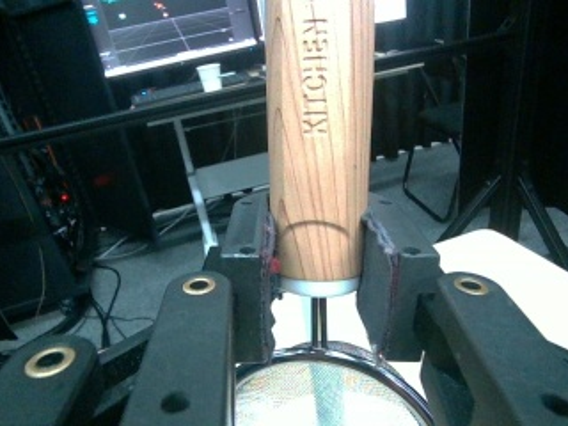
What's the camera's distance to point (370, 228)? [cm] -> It's 8.9 centimeters away.
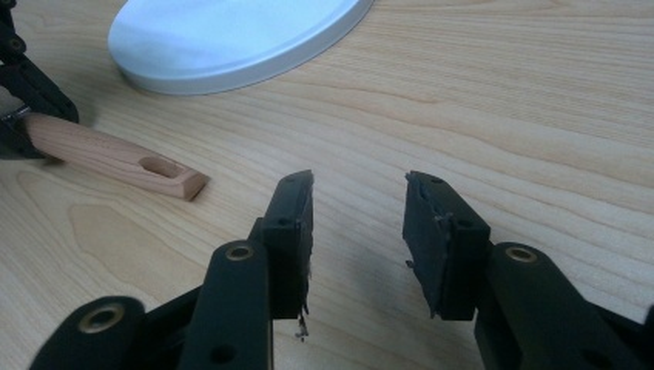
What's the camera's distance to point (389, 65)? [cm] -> It's 18.6 centimeters away.
